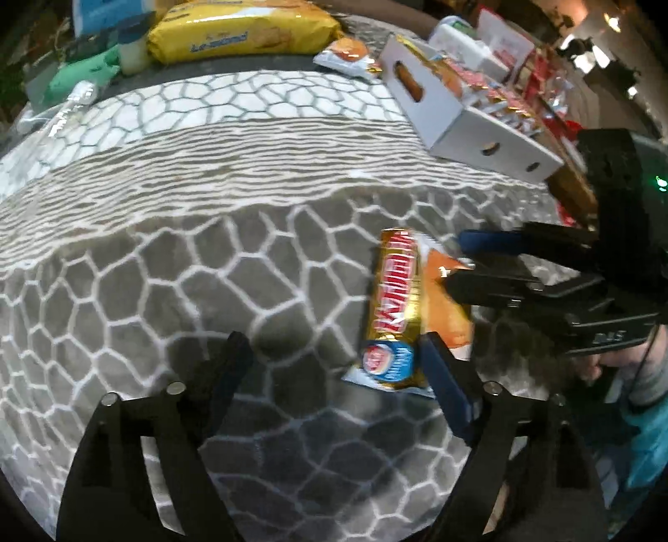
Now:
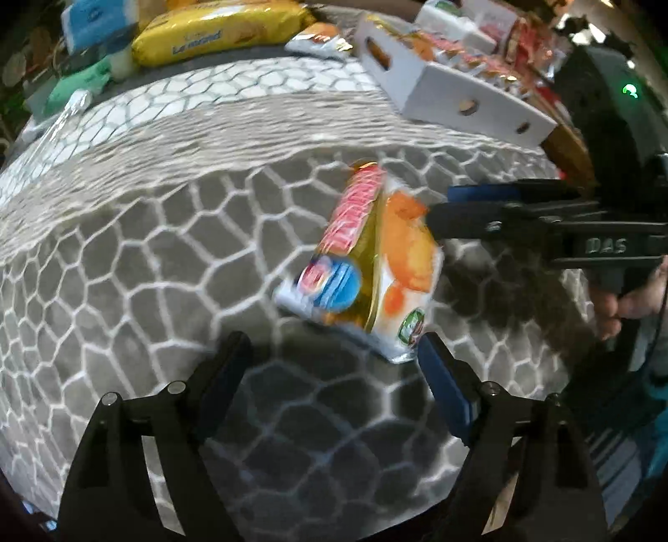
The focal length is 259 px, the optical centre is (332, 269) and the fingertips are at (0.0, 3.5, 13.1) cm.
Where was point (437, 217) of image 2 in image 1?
[466, 282]
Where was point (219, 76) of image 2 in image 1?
[243, 85]
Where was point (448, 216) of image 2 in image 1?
[474, 284]
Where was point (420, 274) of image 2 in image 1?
[461, 335]
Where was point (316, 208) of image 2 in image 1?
[359, 256]
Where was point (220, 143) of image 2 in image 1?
[253, 171]
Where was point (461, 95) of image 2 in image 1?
[487, 138]
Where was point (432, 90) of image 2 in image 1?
[463, 132]
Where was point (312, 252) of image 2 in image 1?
[360, 305]
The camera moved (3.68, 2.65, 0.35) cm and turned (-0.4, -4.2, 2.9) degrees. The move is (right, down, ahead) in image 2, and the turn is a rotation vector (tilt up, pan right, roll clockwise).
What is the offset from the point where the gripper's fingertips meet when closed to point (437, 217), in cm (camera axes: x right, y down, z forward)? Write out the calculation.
Match in image 1: (466, 282)
Lens distortion: too large to triangulate
Depth by eye ≈ 12.3 cm
Right of the camera ≈ 5.4 cm
Down from the camera ≈ -2.7 cm
From the fingertips = (right, down, depth) - fingertips = (5.4, -2.7, 12.3) - (0.0, 3.5, 13.1) = (5.4, -6.2, -0.8) cm
Is that point where the fingertips would close? no
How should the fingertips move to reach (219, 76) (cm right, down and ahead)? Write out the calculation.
Match in image 1: (243, 85)
Lens distortion: too large to triangulate
Depth by eye ≈ 19.1 cm
Right of the camera ≈ -11.6 cm
Down from the camera ≈ -19.8 cm
From the fingertips = (right, down, depth) - fingertips = (-11.6, -19.8, 19.1) - (0.0, 3.5, 13.1) = (-11.6, -23.3, 6.0) cm
Is that point where the fingertips would close? no
